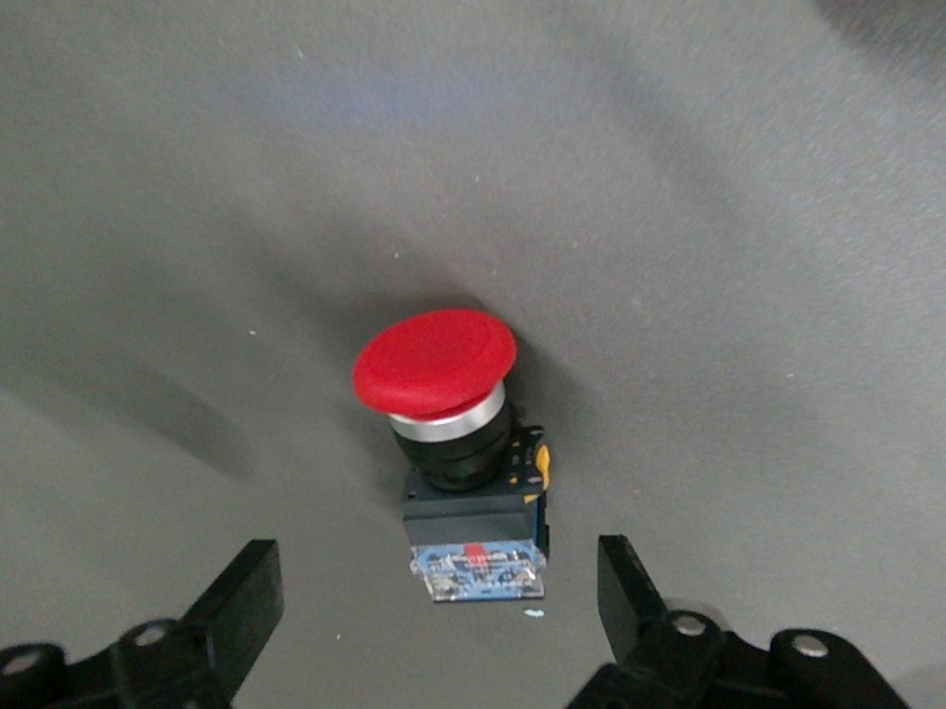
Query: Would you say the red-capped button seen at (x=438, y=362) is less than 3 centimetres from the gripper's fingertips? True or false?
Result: false
